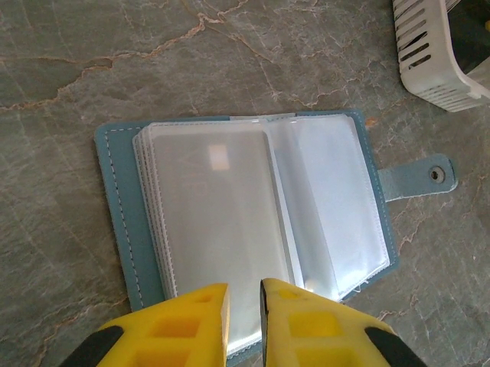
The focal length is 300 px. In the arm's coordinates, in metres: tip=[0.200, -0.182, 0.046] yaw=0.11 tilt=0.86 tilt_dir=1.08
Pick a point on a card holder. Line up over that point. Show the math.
Card holder: pixel (245, 229)
Where the gripper would land: (196, 285)
Offset right in the image ≈ 0.016 m
Offset up in the image ≈ 0.022 m
Image right, in the arm's axes = (cos(yaw), sin(yaw)) = (cos(0.11), sin(0.11)) = (0.994, 0.110)
Image up, in the arm's axes = (-sin(yaw), cos(yaw)) = (-0.110, 0.994)
Move = offset right × image right + offset up × image up = 0.016 × (0.994, 0.110) + 0.022 × (-0.110, 0.994) = (0.013, 0.024) m
Target = tip + move = (0.200, -0.182) + (0.013, 0.024) = (0.213, -0.158) m
Length of the move = √(0.013² + 0.024²) = 0.027 m
Lined up before the move (within 0.02 m)? 0.027 ≥ 0.02, so no
